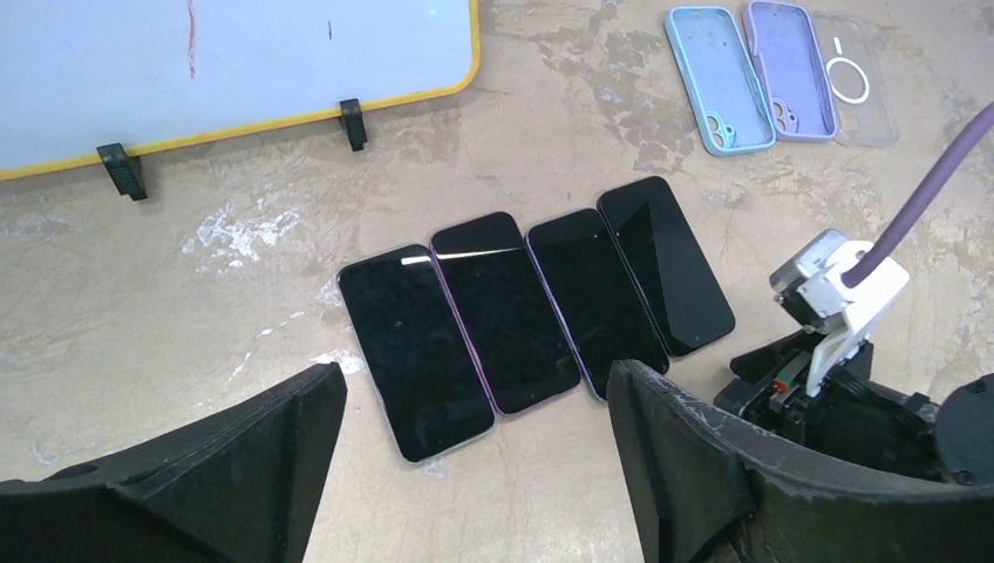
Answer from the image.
Jaw opening for the phone seen at (419,360), in cm? Leave out the unit. 6.8
Please compare the blue case seen at (729,106) and the phone seen at (419,360) and say which is nearer to the camera. phone
How much distance lies between the blue case seen at (729,106) and the whiteboard seen at (154,75), point to point, in cm? Leave out the unit. 46.0
Actual length of the phone seen at (419,360), please. In cm, please. Leave out the unit. 14.4
Give me the range from the camera to the whiteboard. In cm, please. Leave out the unit. 30.1
